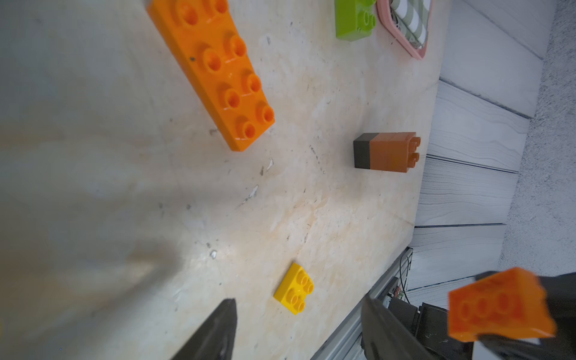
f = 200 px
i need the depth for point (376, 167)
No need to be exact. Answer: 23 cm
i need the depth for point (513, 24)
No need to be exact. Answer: 50 cm
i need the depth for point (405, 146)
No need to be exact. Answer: 20 cm
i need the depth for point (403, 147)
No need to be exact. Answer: 20 cm
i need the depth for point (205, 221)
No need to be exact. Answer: 11 cm
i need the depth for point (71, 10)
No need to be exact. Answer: 6 cm
